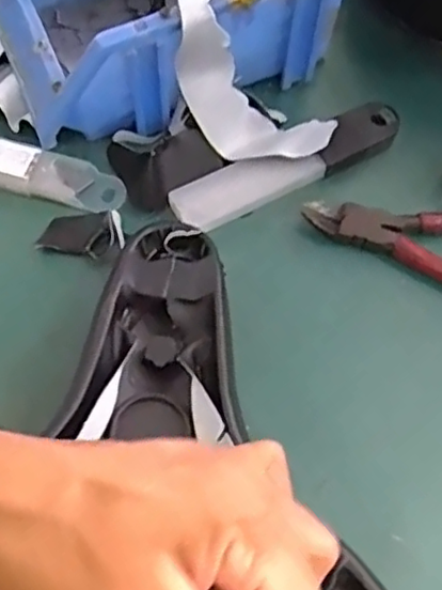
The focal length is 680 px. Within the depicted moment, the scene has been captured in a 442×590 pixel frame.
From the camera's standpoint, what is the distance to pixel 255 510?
0.575 ft

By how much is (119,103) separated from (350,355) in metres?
0.17

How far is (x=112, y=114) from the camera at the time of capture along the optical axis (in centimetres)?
35.5

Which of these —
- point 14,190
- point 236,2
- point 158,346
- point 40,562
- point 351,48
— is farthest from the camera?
point 351,48

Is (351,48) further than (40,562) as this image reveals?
Yes

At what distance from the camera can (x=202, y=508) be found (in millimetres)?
170

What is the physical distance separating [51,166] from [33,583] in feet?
0.78

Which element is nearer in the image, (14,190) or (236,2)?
(236,2)

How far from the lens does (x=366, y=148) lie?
36.2 cm

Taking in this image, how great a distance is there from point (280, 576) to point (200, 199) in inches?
8.33

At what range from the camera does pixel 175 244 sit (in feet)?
1.01

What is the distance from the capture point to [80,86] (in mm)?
319

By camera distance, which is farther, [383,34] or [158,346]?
[383,34]

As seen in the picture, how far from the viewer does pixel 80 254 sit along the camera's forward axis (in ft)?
1.13

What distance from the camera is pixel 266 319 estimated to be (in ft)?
1.12

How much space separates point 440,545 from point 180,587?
7.89 inches

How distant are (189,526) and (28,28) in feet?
0.91

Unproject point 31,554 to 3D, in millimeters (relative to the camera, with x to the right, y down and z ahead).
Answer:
(-46, 62, 162)

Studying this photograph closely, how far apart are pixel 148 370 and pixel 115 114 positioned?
14.6 cm

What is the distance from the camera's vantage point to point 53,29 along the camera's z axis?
0.40 meters

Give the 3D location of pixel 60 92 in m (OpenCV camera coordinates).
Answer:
(-0.078, -0.098, 0.325)

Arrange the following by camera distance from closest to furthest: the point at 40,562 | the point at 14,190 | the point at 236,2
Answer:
1. the point at 40,562
2. the point at 236,2
3. the point at 14,190

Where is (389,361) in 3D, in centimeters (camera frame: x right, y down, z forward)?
(8.1, 3.2, 33.9)
